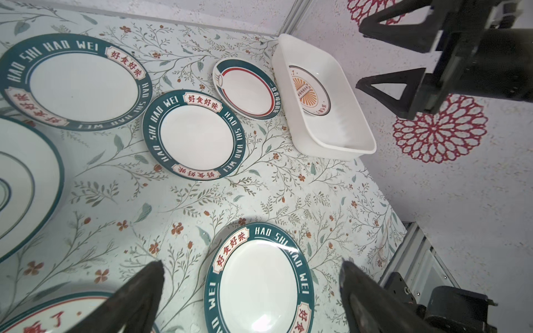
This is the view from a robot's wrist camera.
**if the hand moves 0.09 m straight ahead, does it still fall short of the teal-rimmed plate located at (258, 294)
A: Yes B: No**
A

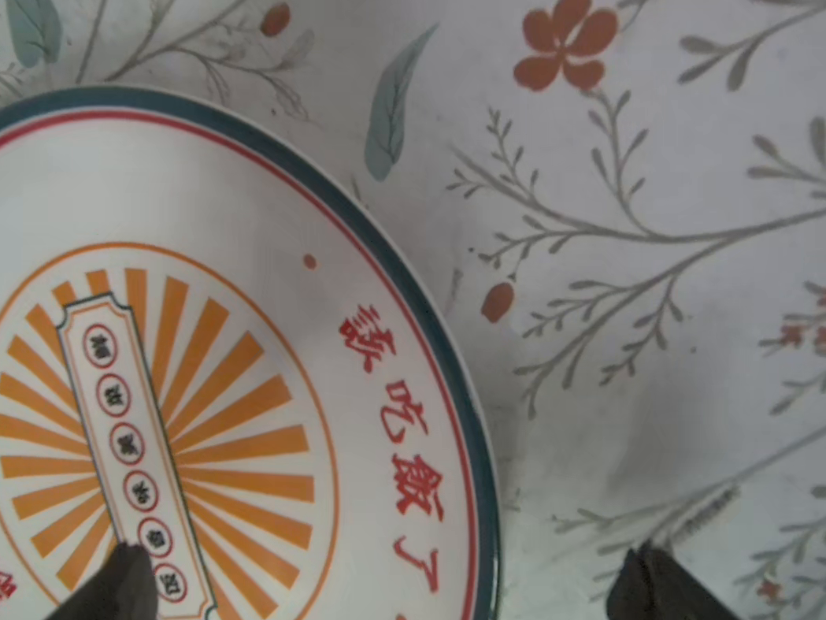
**if the hand moves 0.029 m straight ahead, does it still fall short of the glossy round teal-rimmed plate located at (161, 361)
A: No B: Yes**
B

